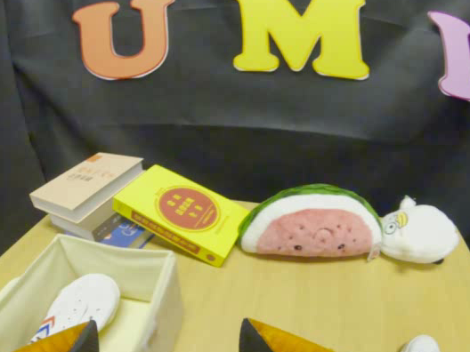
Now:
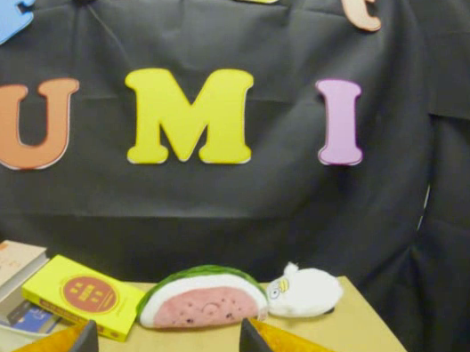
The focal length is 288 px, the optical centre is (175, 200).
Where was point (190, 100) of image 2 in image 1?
[300, 12]
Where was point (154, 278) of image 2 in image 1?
[263, 194]
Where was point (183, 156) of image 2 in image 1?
[296, 66]
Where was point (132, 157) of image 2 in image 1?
[239, 65]
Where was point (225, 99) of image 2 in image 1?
[337, 13]
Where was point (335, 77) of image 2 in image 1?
[445, 12]
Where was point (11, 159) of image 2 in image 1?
[105, 70]
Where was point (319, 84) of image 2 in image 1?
[431, 15]
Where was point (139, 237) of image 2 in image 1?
[247, 153]
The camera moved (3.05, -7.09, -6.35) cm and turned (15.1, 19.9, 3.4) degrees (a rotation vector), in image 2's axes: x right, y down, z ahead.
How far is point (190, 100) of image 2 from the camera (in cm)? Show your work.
In image 1: (300, 12)
Lens distortion: too large to triangulate
Depth ≈ 77.0 cm
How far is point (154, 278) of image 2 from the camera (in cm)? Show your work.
In image 1: (263, 194)
Lens distortion: too large to triangulate
Depth ≈ 87.4 cm
